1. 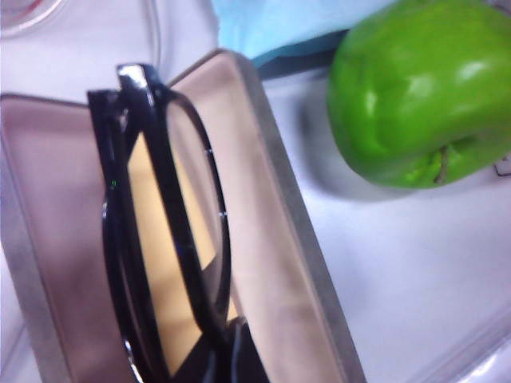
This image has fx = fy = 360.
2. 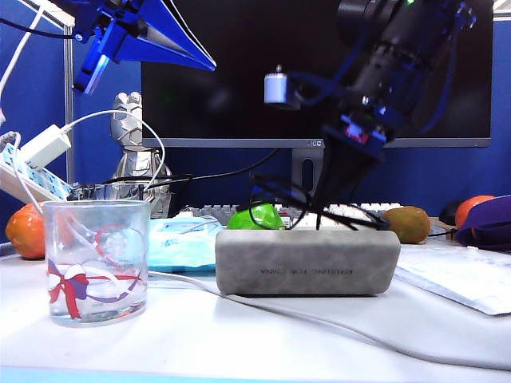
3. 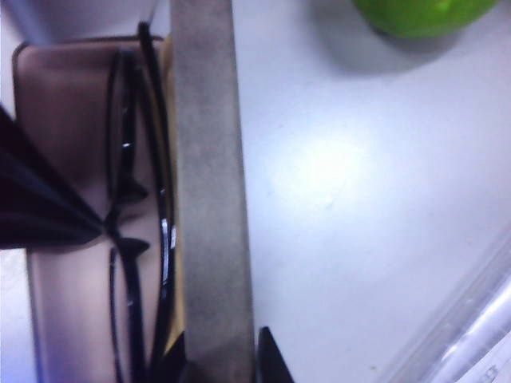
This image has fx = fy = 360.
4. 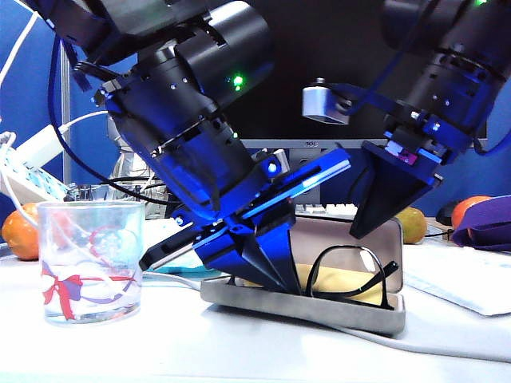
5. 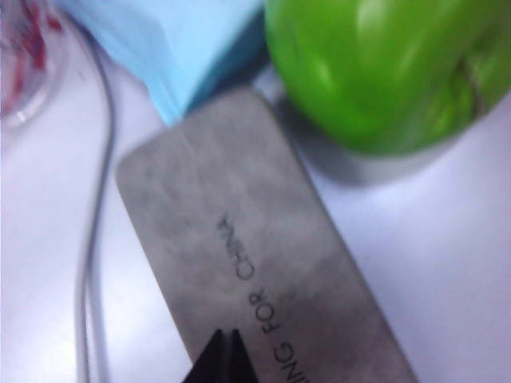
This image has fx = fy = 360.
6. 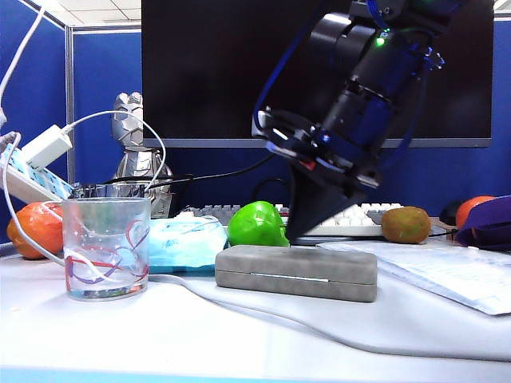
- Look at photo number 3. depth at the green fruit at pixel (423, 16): 144 mm
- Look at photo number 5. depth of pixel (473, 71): 98 mm
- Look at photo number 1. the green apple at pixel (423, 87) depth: 120 mm
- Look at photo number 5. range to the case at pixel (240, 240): 120 mm
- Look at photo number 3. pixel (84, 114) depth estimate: 161 mm
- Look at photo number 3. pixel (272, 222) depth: 161 mm
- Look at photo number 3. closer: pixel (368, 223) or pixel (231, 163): pixel (231, 163)
